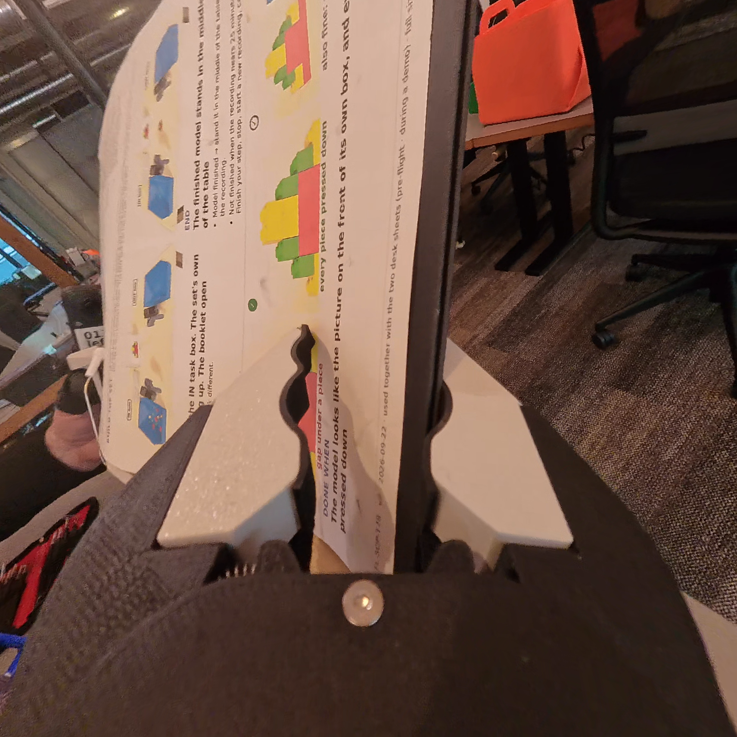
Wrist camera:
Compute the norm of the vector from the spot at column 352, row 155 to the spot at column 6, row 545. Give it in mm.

About 883 mm.

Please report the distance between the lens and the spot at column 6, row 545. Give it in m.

Estimated at 0.610 m.

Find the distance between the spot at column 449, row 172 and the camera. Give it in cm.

Depth: 8.7 cm.

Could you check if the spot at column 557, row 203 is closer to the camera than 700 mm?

no

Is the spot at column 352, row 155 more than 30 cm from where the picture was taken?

no

